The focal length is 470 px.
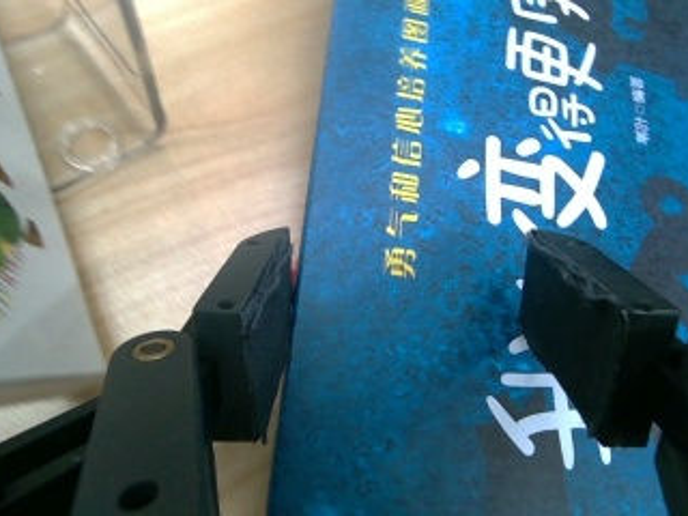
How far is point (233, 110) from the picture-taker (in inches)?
5.53

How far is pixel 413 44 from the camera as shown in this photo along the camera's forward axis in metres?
0.130

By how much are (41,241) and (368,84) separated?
0.085 metres

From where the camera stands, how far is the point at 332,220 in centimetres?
10.3

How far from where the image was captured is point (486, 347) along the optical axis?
9.9 cm

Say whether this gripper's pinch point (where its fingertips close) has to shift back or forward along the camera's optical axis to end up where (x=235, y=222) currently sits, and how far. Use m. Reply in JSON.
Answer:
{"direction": "forward", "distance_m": 0.020}

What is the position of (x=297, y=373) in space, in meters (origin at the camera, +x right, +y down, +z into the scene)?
(-0.009, 0.022, 0.091)

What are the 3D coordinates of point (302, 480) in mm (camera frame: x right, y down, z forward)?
(-8, 41, 85)

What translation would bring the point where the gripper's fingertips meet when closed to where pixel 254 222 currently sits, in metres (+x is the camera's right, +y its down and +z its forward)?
(-0.039, -0.012, 0.021)

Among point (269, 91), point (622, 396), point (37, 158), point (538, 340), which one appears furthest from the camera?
point (269, 91)

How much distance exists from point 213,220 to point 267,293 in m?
0.056

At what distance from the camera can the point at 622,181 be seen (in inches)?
5.04

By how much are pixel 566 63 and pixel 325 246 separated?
10.2 cm

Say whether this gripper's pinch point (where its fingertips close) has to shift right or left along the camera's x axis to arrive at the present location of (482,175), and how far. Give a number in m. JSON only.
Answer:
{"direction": "right", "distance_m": 0.021}

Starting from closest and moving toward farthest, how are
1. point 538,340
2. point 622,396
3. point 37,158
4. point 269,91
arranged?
1. point 622,396
2. point 538,340
3. point 37,158
4. point 269,91

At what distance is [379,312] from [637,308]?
0.157ft

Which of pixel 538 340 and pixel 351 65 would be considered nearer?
pixel 538 340

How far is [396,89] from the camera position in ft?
0.399

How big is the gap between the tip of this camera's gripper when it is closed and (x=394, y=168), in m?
0.023

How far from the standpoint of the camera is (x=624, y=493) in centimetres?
9.4

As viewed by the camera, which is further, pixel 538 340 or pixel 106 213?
pixel 106 213

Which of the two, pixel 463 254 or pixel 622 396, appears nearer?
pixel 622 396

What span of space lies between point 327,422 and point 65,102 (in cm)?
11.4

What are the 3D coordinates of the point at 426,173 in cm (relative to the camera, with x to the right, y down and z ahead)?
(2.0, -2.1, 11.3)

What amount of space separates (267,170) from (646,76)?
0.417 feet

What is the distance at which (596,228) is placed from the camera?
0.390 feet

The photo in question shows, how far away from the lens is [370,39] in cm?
12.7
